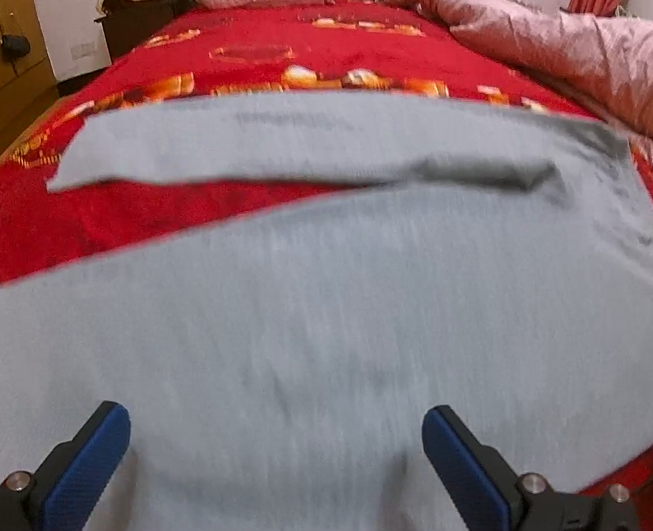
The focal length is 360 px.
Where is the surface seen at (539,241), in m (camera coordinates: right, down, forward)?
(0.143, -0.019, 0.206)

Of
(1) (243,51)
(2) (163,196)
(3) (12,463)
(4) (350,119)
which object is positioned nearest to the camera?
(3) (12,463)

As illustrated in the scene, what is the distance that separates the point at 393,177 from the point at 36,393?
0.233m

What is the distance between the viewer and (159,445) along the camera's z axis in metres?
0.114

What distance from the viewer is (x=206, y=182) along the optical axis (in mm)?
224

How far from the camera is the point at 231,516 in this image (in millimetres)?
102

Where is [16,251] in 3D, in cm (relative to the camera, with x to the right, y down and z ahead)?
(-21.3, -1.7, 17.7)

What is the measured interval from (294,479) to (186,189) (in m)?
0.186

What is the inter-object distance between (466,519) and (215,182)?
225 millimetres

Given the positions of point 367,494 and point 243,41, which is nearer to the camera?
point 367,494

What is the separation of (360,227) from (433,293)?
0.171ft

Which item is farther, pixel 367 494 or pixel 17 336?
pixel 17 336

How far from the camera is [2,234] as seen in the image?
0.191 m

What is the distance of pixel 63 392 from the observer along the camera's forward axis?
0.395ft

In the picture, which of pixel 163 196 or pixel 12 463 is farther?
pixel 163 196

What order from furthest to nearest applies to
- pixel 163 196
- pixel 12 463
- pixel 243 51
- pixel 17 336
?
pixel 243 51 > pixel 163 196 > pixel 17 336 > pixel 12 463

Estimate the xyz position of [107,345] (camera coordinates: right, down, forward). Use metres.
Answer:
(-0.101, 0.035, 0.138)

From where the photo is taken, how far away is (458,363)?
0.149 meters

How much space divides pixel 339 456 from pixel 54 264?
0.192 m

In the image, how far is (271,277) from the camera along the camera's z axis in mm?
167

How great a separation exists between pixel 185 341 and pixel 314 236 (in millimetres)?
83

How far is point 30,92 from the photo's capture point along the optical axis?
1378mm

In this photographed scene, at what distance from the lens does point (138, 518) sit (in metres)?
0.094
